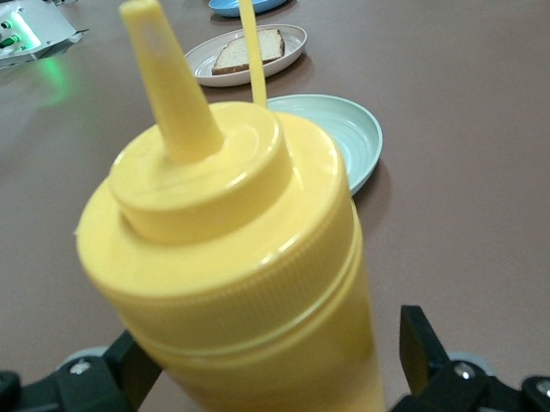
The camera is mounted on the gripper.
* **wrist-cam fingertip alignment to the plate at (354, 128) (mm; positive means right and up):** (+51, +77)
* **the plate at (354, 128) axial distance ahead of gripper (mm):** 224
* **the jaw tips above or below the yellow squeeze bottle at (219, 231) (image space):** below
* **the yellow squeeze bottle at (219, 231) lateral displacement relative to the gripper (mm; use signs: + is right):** -7
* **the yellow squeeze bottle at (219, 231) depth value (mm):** 71
